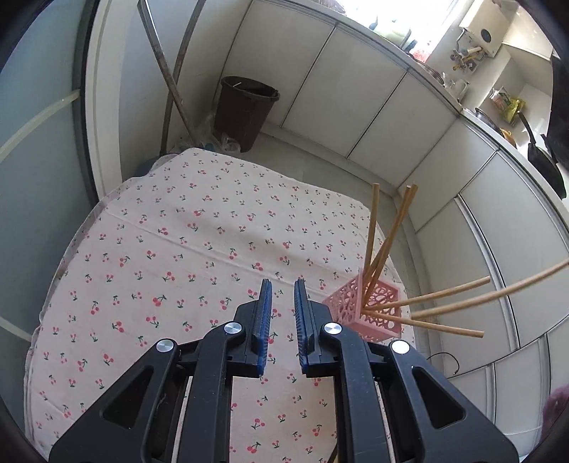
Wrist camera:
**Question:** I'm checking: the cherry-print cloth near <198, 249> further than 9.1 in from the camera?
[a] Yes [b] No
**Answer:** a

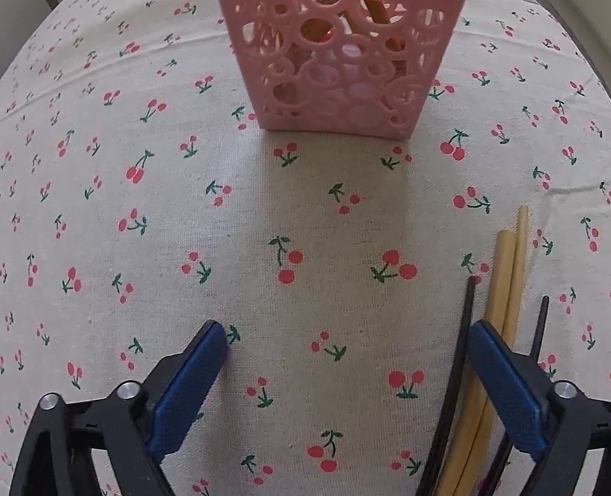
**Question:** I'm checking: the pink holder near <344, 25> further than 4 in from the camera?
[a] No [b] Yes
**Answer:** a

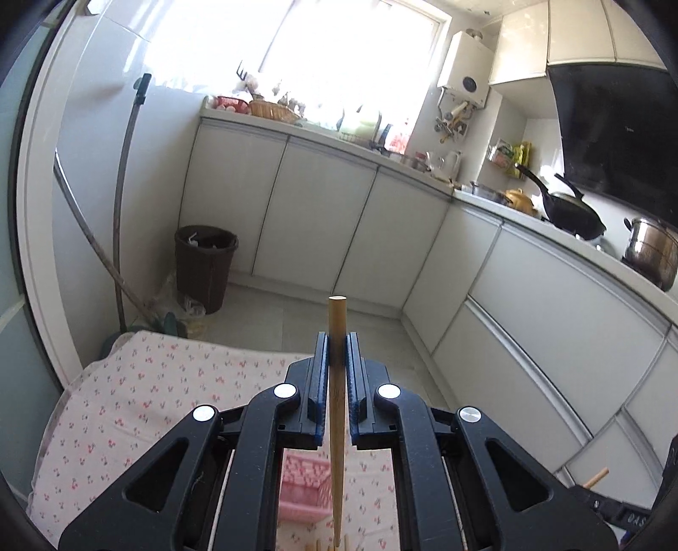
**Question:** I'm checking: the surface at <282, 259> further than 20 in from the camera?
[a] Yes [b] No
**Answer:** a

